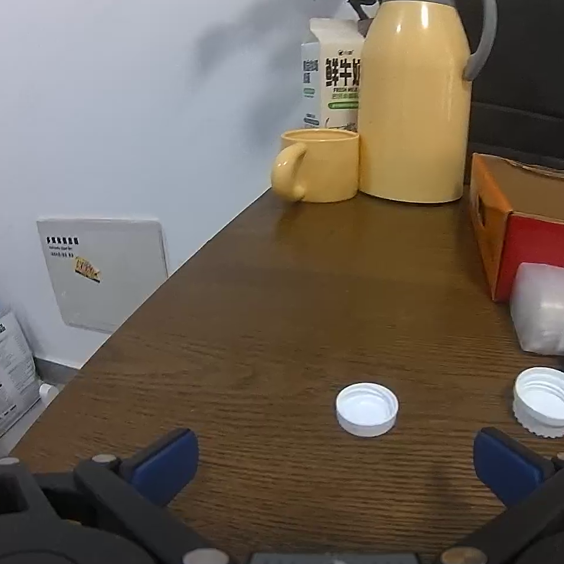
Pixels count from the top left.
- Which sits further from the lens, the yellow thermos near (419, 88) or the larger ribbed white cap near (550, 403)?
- the yellow thermos
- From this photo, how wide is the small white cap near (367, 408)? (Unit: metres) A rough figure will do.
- 0.03 metres
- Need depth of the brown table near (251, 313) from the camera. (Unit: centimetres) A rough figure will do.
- 30 centimetres
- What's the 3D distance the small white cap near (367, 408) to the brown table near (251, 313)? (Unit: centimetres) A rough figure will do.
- 13 centimetres
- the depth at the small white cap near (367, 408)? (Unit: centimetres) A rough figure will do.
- 21 centimetres
